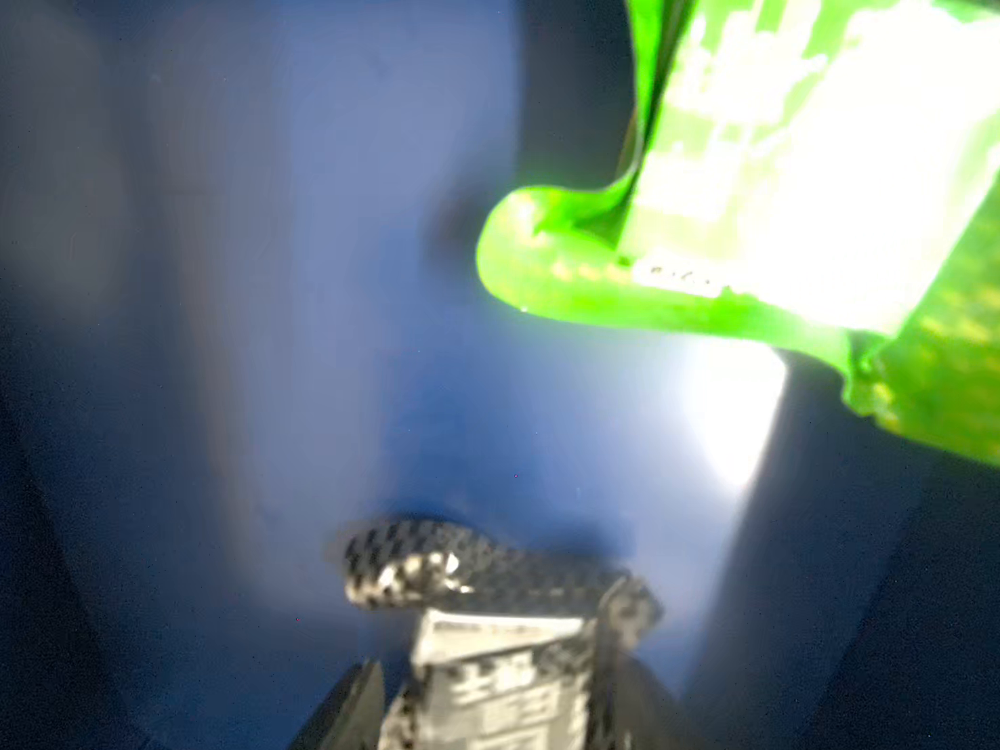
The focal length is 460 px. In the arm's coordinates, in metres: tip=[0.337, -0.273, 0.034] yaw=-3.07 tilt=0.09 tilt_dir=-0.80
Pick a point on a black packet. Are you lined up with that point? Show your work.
Black packet: at (493, 717)
Going straight down, the gripper lands at: (501, 673)
Offset right in the picture ≈ -0.001 m
Offset up in the picture ≈ -0.003 m
Picture right, in the arm's axes = (cos(yaw), sin(yaw)) = (cos(-3.07), sin(-3.07)) = (-0.997, -0.072)
Picture up, in the arm's axes = (-sin(yaw), cos(yaw)) = (0.072, -0.997)
Move = offset right * picture right + offset up * picture up = -0.001 * (-0.997, -0.072) + (-0.003) * (0.072, -0.997) = (0.001, 0.003) m
Goal = tip + move = (0.337, -0.273) + (0.001, 0.003) = (0.338, -0.270) m
Distance to move = sqrt(0.001^2 + 0.003^2) = 0.003 m
Lined up (within 0.02 m)? 0.003 < 0.02, so yes
